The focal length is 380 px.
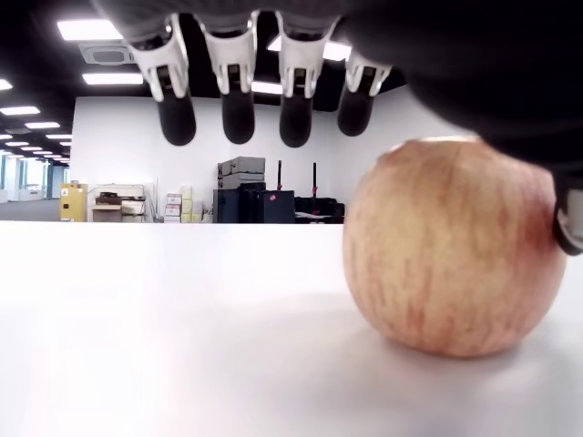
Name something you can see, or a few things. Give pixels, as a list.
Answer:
- apple (453, 247)

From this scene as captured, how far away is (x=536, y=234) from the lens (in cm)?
8.9

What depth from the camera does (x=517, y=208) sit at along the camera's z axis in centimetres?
9.0

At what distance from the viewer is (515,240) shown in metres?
0.089

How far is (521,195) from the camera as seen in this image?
9.1 cm
